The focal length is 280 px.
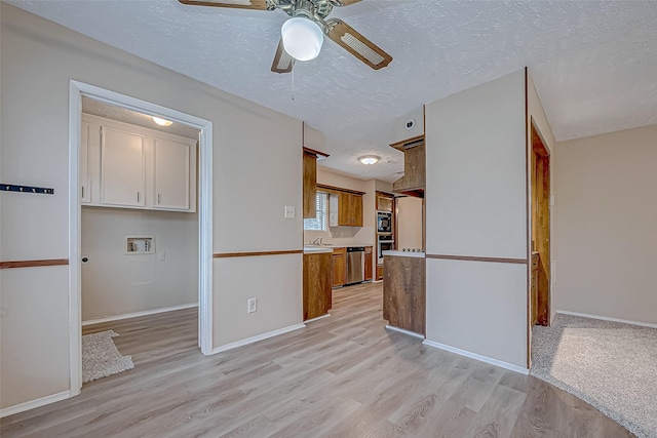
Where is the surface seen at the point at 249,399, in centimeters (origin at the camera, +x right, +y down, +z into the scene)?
(-54, 124, 193)

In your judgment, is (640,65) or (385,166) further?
(385,166)

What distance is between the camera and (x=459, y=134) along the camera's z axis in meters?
2.75

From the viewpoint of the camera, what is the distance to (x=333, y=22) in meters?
1.47

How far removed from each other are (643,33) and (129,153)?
16.5ft

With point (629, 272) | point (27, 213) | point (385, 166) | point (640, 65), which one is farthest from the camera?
point (385, 166)

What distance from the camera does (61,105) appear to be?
1.93 m

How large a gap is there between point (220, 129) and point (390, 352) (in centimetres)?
272

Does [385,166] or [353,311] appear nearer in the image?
[353,311]

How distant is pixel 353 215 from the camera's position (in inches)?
262

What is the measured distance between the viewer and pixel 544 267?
11.6 ft

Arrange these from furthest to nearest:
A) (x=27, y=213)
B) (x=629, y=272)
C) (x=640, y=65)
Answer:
1. (x=629, y=272)
2. (x=640, y=65)
3. (x=27, y=213)

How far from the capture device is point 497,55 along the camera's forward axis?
86.4 inches

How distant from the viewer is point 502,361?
7.89 ft

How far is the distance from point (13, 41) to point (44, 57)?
0.47 ft

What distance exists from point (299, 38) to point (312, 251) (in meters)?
2.68

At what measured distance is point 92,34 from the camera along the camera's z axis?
6.59 feet

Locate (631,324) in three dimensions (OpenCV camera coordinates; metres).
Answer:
(3.79, 1.32, 3.53)

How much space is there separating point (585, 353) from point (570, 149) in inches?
114

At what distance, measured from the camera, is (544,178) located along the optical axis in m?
3.65

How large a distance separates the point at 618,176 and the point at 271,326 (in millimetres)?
4822

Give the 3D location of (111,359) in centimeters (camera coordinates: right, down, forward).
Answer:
(-190, 123, 248)

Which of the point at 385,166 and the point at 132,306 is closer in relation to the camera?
the point at 132,306
